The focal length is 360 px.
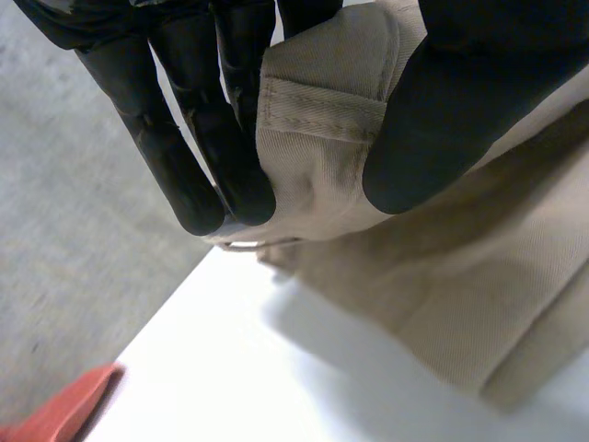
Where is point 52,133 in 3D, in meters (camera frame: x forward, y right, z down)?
(0.544, -0.368, -0.137)

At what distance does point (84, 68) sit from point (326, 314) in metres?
0.57

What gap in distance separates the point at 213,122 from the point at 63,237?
52.7 cm

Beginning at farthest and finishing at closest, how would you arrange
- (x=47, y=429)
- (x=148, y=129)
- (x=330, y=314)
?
(x=47, y=429) → (x=330, y=314) → (x=148, y=129)

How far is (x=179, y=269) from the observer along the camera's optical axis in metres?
0.63

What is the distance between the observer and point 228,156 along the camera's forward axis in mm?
129

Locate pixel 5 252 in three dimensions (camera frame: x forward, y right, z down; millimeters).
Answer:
(508, -412, 41)

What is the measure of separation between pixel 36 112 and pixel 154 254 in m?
0.27

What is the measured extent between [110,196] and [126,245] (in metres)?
0.08

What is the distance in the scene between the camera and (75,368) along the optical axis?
54.2 cm

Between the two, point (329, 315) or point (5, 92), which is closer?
point (329, 315)

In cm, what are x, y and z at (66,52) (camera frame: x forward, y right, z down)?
(55.8, -35.7, -26.8)

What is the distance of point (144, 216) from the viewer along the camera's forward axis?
0.60 m

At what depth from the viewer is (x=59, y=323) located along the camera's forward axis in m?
0.54

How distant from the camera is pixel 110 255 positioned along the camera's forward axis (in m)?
0.57

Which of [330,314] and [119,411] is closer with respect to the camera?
[330,314]

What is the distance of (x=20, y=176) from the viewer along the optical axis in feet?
1.71

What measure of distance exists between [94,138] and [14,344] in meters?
0.32

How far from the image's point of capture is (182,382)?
1.062 feet

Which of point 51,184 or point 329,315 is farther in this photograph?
point 51,184

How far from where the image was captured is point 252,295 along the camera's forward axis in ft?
1.17

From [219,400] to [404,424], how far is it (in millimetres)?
153

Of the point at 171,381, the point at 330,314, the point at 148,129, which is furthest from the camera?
the point at 171,381
